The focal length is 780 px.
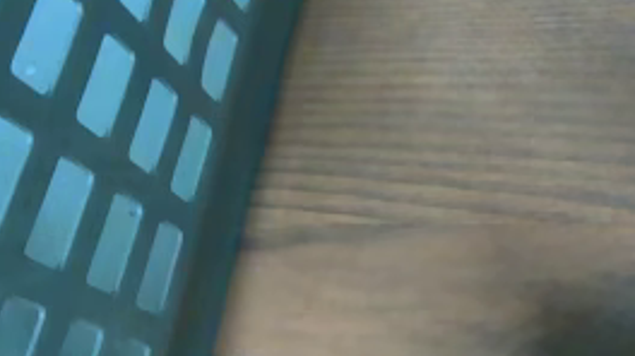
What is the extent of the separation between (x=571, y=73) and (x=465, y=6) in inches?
2.04

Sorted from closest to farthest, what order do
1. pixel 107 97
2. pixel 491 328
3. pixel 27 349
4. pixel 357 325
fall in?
pixel 27 349 < pixel 107 97 < pixel 491 328 < pixel 357 325

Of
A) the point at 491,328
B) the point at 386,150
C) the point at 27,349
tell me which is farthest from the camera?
the point at 386,150

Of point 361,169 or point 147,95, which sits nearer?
point 147,95

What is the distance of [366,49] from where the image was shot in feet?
0.985

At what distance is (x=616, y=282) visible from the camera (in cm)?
22.3

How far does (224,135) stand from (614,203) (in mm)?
128

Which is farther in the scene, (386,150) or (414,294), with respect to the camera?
(386,150)

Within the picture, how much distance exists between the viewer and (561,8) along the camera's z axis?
0.270 m

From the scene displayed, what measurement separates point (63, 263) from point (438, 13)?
6.44 inches

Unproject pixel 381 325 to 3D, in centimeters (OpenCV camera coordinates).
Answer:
(2.1, 4.8, 25.1)

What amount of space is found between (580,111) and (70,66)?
15.3 centimetres

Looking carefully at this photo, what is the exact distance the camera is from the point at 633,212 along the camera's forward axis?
22.9 cm

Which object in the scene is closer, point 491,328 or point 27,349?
point 27,349

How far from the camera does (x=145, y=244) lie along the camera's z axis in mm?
226

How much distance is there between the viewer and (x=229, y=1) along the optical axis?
0.263 m

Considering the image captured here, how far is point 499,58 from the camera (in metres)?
0.273

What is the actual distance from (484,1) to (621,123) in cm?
7.4

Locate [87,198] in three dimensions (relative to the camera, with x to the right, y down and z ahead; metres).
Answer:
(-0.054, 0.005, 0.203)

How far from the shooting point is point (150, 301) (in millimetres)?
236

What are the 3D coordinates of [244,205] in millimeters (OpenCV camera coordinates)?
(-25, 10, 290)

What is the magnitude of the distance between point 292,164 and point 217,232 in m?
0.038

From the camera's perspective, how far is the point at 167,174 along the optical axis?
0.233 meters
